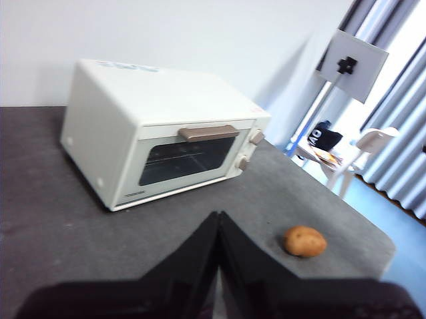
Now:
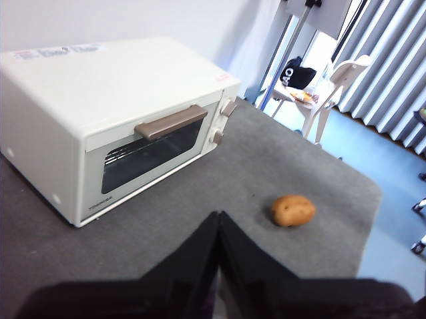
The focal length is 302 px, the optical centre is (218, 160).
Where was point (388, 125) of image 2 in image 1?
[412, 202]
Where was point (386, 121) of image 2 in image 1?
[411, 198]
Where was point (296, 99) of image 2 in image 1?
[320, 158]
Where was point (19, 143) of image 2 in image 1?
[80, 132]
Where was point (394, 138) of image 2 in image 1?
[418, 216]
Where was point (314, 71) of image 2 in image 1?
[341, 136]
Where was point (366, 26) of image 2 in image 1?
[396, 103]
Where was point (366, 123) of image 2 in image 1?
[390, 197]
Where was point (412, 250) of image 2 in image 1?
out of view
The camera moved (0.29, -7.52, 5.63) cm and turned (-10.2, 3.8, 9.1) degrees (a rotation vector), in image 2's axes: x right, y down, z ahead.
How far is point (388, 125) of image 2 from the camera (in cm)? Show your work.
Same point in image 1: (412, 202)
Lens distortion: small
Corrected for the turn = (412, 202) rotated by (10.2, -3.8, -9.1) degrees = (385, 119)
Disparity in y = 119 − 125 = -6 px, too small to triangulate
Depth ≈ 306.9 cm
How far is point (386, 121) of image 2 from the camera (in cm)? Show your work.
Same point in image 1: (411, 198)
Lens distortion: small
Corrected for the turn = (411, 198) rotated by (10.2, -3.8, -9.1) degrees = (384, 116)
Disparity in y = 116 − 121 = -5 px, too small to triangulate
Depth ≈ 304.1 cm
